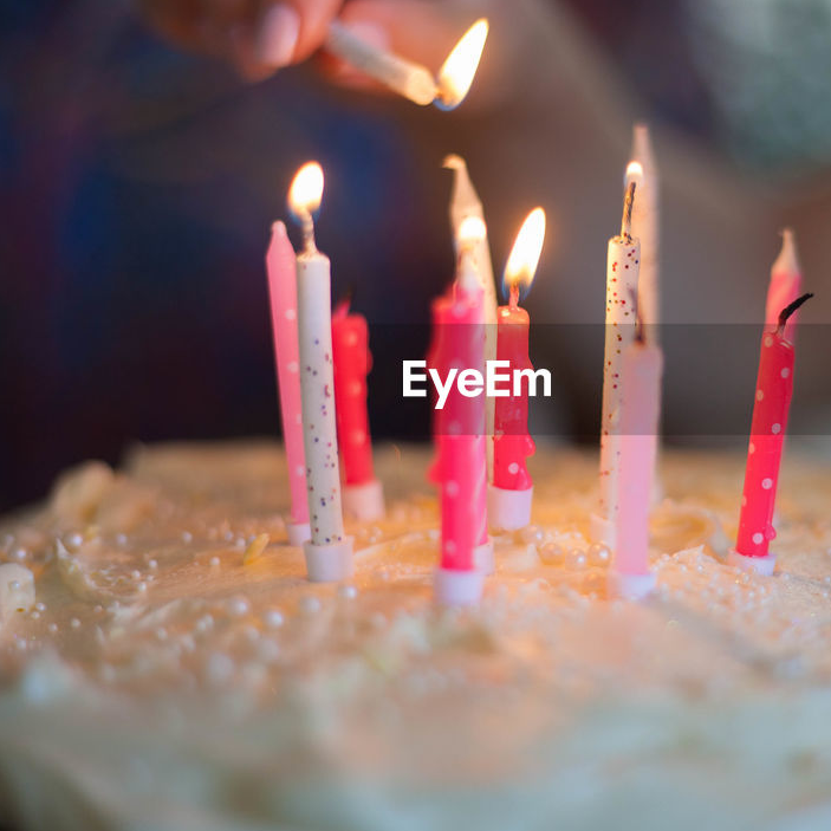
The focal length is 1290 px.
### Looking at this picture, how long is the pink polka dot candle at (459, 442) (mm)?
I'd guess 54 millimetres.

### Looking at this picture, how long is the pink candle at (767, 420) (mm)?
I'd guess 60 millimetres.

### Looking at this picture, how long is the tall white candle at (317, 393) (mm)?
I'd guess 69 millimetres.

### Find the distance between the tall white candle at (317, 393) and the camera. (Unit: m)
Close to 0.211 metres.

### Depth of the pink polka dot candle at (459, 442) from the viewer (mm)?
It's roughly 201 millimetres from the lens.

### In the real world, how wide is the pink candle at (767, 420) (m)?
0.006 metres wide.

